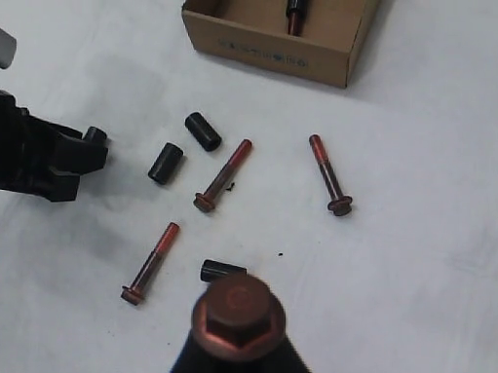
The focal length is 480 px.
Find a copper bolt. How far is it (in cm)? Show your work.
Location: (134, 292)
Edges: (127, 301), (180, 229)
Size in the image = sqrt((180 - 127)^2 + (301 - 229)^2) = 89 px
Physical size: about 7.5 cm
Depth = focal length * physical size / size in the image = 480 * 7.5 / 89 = 40.4 cm
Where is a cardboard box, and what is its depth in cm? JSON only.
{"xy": [244, 31], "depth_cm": 40.7}
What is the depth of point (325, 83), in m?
0.432
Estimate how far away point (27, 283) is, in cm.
42.6
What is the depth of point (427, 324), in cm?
36.2
